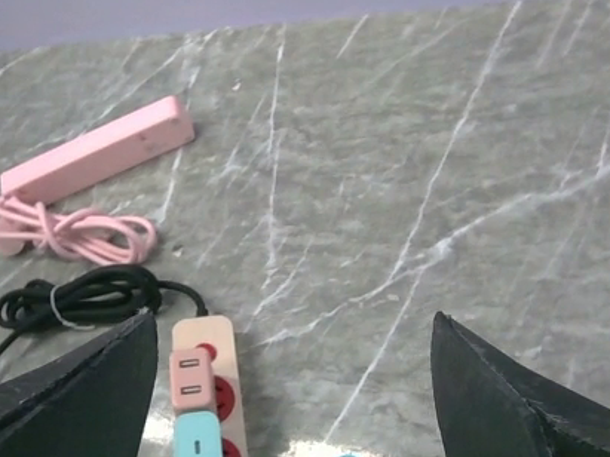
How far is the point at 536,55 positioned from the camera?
20.44 inches

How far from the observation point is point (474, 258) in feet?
1.436

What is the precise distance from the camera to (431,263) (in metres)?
0.446

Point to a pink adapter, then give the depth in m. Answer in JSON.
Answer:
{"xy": [192, 377], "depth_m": 0.365}

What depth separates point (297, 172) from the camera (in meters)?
0.533

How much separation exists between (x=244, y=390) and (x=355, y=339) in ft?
0.306

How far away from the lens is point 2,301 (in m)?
0.530

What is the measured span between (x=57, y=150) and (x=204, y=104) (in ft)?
0.505

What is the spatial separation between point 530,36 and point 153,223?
38.6 centimetres

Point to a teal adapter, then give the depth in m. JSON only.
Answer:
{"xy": [198, 444], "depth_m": 0.341}

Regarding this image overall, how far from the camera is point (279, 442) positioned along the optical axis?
409mm

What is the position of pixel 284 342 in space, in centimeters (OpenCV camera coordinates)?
(-1.6, 8.8, 45.0)

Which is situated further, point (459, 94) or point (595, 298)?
point (459, 94)

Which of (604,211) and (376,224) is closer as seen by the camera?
(604,211)

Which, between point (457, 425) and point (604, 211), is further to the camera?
point (604, 211)

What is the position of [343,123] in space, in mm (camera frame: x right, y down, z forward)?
(36, -96, 547)

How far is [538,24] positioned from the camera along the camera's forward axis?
1.762 ft

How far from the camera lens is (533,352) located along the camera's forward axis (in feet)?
1.277

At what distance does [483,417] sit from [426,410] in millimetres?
310
